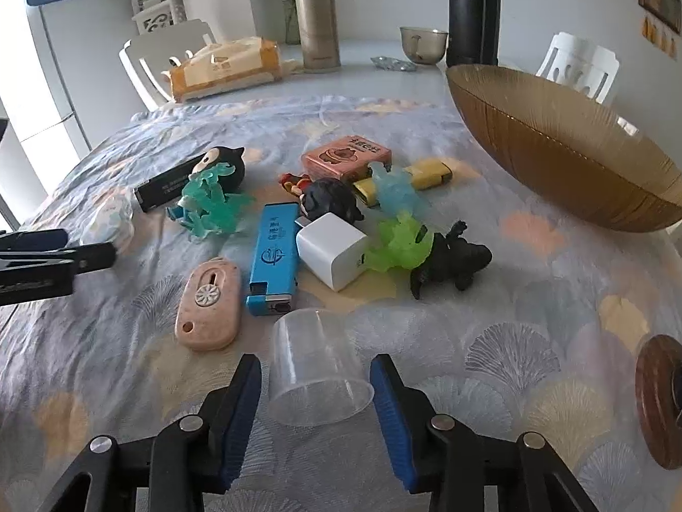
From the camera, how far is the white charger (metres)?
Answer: 0.150 m
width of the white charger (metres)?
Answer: 0.037 m
